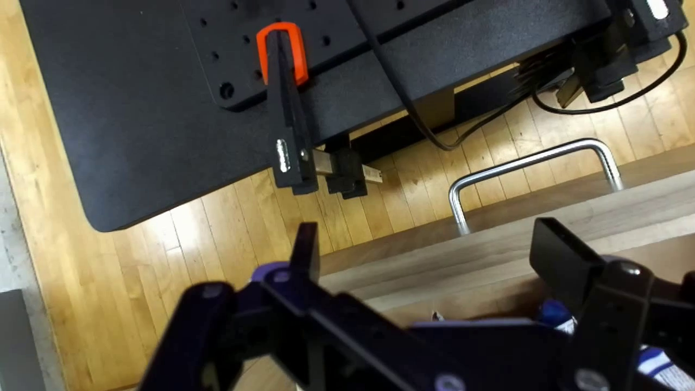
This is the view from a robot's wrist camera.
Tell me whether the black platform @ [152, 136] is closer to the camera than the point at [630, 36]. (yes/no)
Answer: No.
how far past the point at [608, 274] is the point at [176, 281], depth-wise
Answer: Approx. 113.6 cm.
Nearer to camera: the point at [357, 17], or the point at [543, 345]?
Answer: The point at [543, 345].
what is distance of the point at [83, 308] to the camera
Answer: Approx. 136.0 cm.
